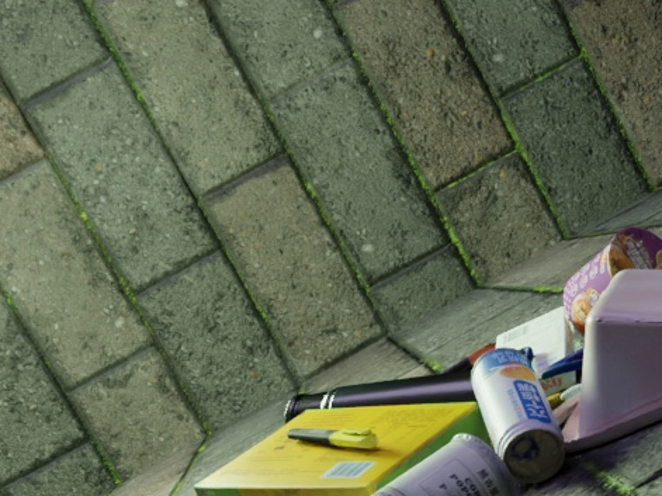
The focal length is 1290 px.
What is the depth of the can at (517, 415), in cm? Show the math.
Edge pixels: (489, 348), (544, 481)
Real size ~ 11.5 cm
Apparent size = sqrt((544 - 489)**2 + (481 - 348)**2) = 144 px
Distance = focal length * real size / apparent size = 1290 * 11.5 / 144 = 103.0 cm
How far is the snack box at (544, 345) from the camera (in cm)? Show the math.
Edge pixels: (495, 343), (563, 309)
Real size ~ 8.1 cm
Apparent size = sqrt((563 - 495)**2 + (343 - 309)**2) = 76 px
Distance = focal length * real size / apparent size = 1290 * 8.1 / 76 = 137.5 cm
